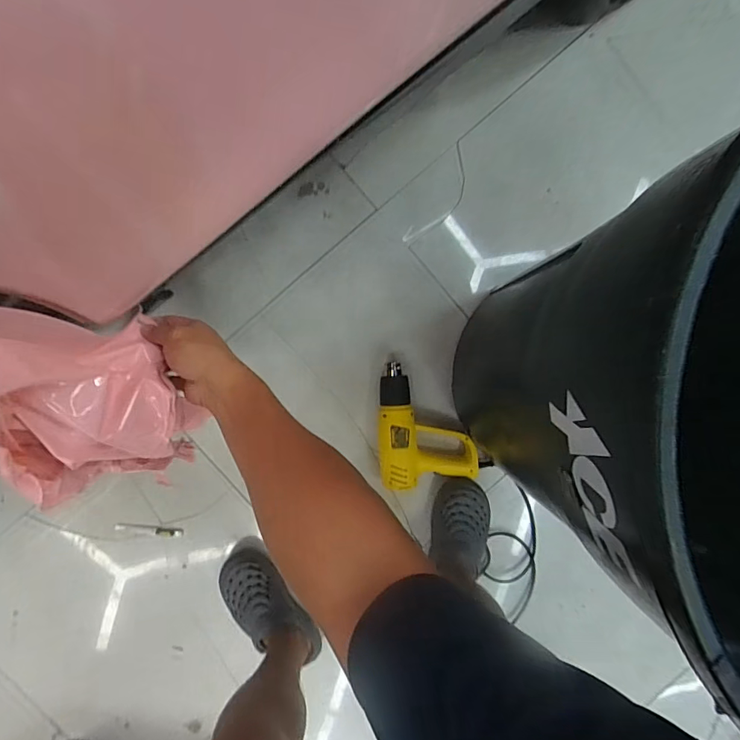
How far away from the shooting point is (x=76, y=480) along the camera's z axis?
1.525 ft

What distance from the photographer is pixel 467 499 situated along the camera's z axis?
89.8 cm

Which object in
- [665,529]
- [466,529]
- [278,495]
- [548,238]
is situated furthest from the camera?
[548,238]

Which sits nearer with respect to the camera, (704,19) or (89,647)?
(89,647)

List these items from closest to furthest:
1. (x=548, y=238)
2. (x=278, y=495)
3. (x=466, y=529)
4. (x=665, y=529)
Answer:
(x=665, y=529), (x=278, y=495), (x=466, y=529), (x=548, y=238)

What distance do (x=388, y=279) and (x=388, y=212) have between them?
14.0cm

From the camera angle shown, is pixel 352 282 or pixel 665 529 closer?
pixel 665 529

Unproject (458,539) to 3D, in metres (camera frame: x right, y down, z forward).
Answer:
(0.171, 0.328, 0.878)

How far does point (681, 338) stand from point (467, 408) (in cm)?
61.3

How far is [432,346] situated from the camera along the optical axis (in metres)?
0.93

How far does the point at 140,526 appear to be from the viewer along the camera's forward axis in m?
0.91

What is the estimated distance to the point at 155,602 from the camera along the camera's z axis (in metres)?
0.92

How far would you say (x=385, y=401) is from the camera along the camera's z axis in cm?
90.6

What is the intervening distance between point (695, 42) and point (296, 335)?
116.4 cm

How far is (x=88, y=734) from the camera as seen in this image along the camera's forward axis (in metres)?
0.91

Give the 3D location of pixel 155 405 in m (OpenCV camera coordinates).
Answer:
(-0.213, 0.036, 0.450)

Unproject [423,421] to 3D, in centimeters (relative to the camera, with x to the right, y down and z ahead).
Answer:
(11.1, 10.6, 93.8)

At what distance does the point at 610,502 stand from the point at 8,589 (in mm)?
1112

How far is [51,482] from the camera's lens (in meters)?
0.43

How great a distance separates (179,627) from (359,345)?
2.240 feet

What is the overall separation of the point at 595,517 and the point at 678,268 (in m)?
0.20

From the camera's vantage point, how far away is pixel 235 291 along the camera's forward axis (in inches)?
35.39

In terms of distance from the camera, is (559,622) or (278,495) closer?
(278,495)
